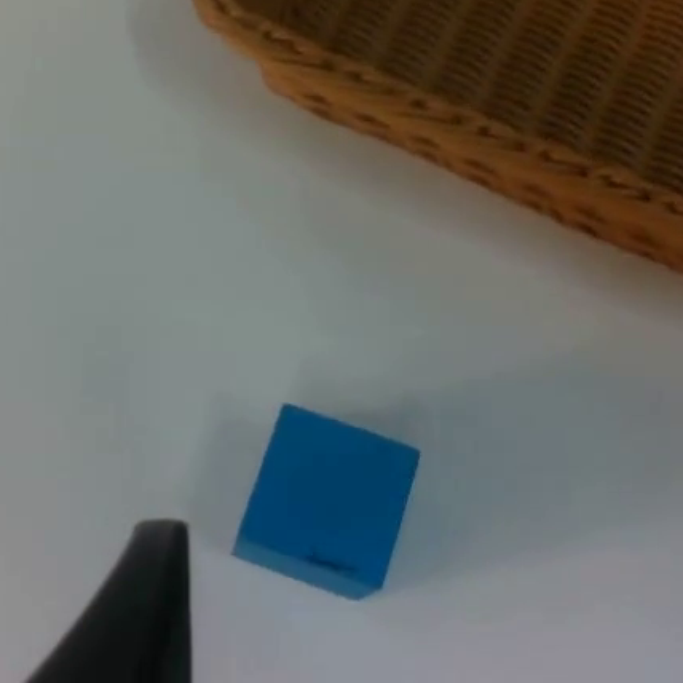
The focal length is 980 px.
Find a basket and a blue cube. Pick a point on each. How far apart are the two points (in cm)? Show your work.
Basket: at (538, 53), depth ≈ 43.4 cm
Blue cube: at (329, 498), depth ≈ 32.2 cm
Difference across the image ≈ 20.5 cm
Depth difference = 43.4 - 32.2 = 11.2 cm
Straight-line distance = √(difference across the image² + depth difference²) = √(20.5² + 11.2²) = 23.4 cm
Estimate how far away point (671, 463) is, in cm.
38.0
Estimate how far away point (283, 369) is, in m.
0.39
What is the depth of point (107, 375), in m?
0.39
